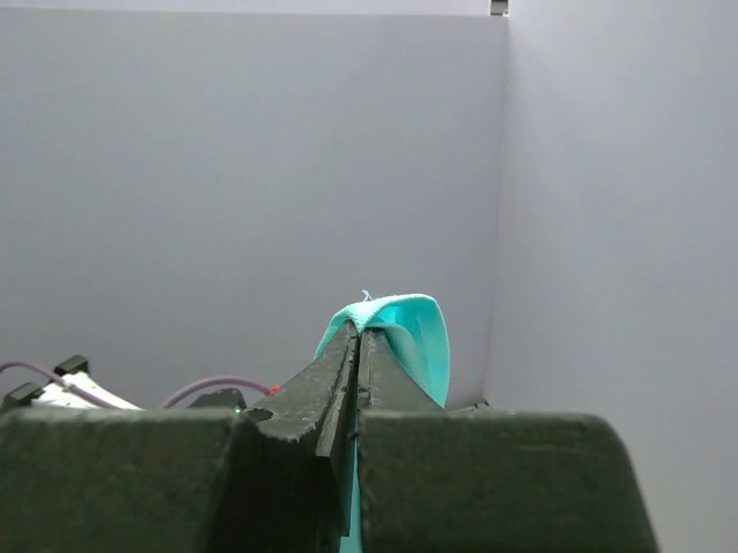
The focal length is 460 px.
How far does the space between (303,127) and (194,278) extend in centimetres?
34.9

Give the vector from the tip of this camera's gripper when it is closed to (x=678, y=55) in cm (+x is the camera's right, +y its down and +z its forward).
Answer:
(39.7, -30.3, 43.4)

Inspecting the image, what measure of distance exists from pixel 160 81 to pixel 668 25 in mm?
759

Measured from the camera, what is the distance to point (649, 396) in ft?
2.264

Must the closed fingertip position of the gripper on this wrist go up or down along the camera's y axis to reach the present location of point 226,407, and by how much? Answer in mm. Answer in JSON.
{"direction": "down", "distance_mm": 115}

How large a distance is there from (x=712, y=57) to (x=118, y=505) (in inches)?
28.44

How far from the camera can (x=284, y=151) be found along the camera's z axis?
2.741 ft

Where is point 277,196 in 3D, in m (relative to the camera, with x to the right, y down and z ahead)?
(-0.190, -0.147, 0.855)

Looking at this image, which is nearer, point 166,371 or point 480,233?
point 166,371

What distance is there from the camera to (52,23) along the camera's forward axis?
2.235ft

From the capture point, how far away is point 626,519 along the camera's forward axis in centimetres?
2.9

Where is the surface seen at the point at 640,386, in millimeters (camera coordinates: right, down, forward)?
(412, 176, 704)

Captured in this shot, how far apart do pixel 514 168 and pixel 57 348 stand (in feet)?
3.114

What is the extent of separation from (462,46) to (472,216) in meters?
0.340

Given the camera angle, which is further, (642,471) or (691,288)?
(642,471)

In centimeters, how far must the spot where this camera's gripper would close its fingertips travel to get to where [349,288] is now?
81.0

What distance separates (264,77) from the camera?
31.13 inches

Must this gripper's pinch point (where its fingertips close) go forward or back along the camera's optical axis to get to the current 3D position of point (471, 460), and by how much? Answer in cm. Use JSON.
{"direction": "back", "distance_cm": 11.8}

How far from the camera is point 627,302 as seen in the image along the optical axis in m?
0.709

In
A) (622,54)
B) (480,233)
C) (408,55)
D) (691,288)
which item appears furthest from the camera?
(480,233)

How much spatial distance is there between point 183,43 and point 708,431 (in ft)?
3.214

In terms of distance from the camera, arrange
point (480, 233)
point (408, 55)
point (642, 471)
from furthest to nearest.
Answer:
point (480, 233) > point (408, 55) > point (642, 471)

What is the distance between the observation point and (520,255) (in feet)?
3.159

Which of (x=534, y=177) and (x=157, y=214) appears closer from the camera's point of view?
(x=157, y=214)

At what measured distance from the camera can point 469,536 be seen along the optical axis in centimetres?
2.8

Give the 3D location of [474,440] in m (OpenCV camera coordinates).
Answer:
(0.007, 0.012, 0.032)

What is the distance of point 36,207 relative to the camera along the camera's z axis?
29.40 inches
